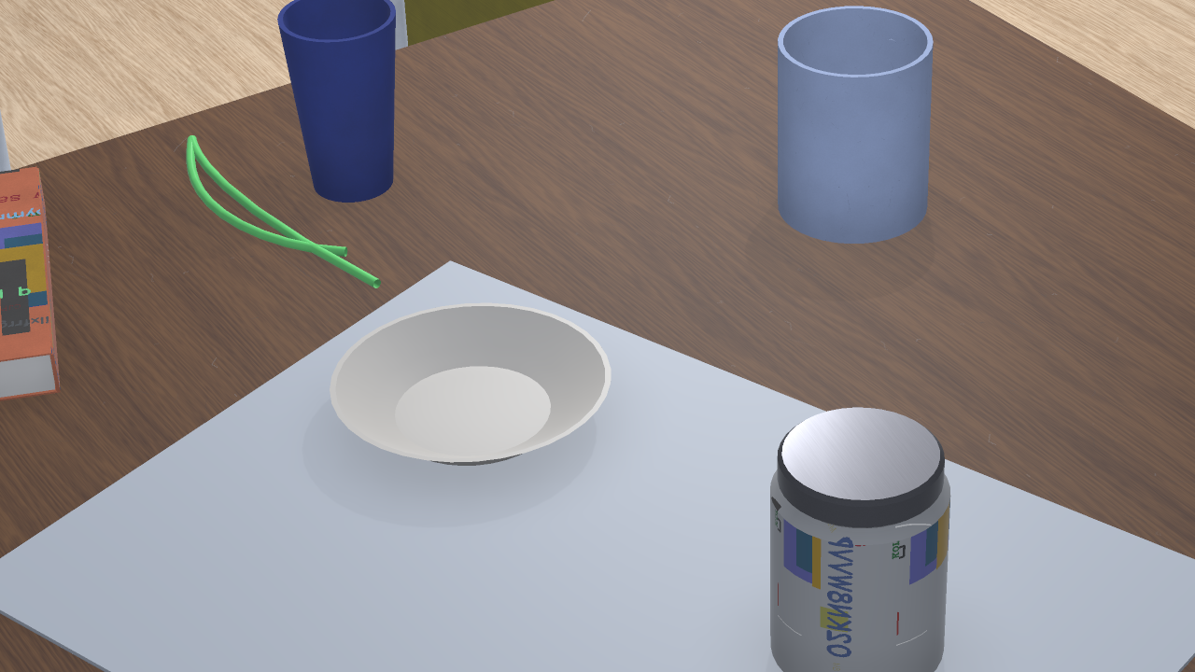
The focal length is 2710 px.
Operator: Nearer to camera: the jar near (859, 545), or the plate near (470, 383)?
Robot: I'd say the jar.
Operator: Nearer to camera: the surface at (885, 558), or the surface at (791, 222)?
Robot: I'd say the surface at (885, 558).
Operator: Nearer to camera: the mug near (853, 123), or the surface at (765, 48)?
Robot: I'd say the mug near (853, 123).
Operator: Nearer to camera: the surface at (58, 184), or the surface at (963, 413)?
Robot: I'd say the surface at (963, 413).
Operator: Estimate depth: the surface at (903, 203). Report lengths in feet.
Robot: About 5.0 ft.
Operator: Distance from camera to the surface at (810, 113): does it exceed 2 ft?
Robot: yes
